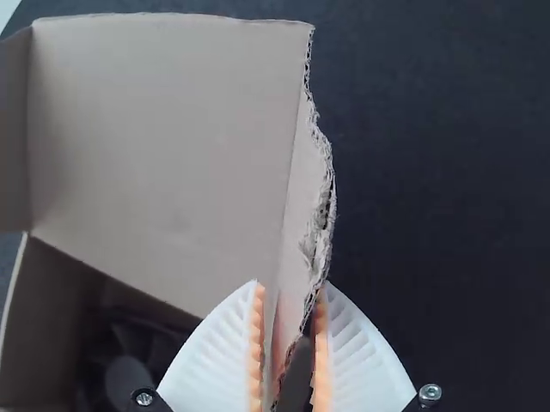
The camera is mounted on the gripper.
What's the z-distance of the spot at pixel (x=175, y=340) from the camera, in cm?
27.2

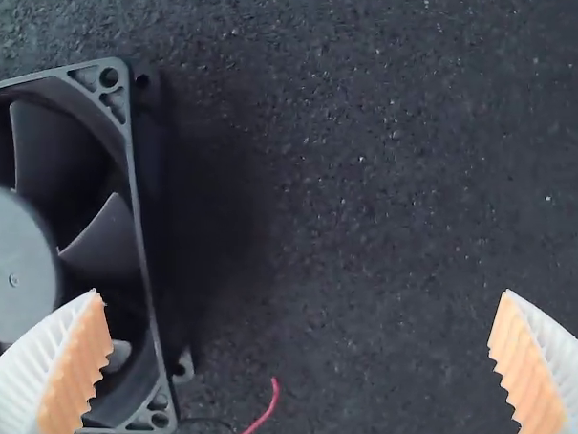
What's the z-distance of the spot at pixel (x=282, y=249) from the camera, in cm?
14.8

